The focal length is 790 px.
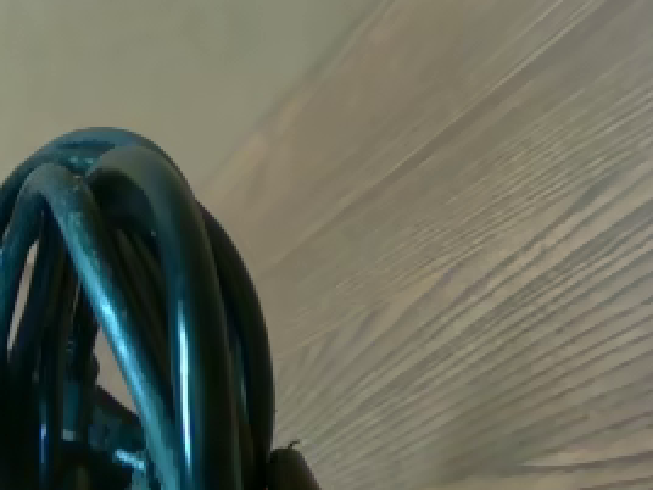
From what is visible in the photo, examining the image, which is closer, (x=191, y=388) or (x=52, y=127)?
(x=191, y=388)

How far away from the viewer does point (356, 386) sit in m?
0.527

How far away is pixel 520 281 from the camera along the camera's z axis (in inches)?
16.89

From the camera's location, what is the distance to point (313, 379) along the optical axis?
57.6 centimetres

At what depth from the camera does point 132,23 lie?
2.119ft

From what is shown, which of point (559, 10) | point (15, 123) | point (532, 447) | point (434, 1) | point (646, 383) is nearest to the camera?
point (646, 383)

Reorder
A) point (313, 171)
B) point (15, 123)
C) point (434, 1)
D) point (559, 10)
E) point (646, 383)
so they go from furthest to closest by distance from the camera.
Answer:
point (15, 123) > point (313, 171) > point (434, 1) > point (559, 10) > point (646, 383)

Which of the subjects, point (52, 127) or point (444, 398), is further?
point (52, 127)

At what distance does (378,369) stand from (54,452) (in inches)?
14.54

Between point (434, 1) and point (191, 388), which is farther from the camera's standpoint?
point (434, 1)

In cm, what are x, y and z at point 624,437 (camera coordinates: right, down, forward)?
(12.6, 8.2, 35.6)

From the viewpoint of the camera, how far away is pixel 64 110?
74.6 centimetres

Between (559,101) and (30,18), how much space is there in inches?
17.42

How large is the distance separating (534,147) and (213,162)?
445 millimetres

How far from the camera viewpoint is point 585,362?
0.382 metres

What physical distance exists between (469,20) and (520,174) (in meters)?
0.131

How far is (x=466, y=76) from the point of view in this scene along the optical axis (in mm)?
510

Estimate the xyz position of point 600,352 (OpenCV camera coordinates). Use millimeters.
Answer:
(124, 48, 377)

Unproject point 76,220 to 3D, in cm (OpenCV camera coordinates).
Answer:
(-3.1, -0.3, 9.5)

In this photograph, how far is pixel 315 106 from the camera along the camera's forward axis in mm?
675

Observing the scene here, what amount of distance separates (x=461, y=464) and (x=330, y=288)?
7.37 inches

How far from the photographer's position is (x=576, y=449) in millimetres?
375
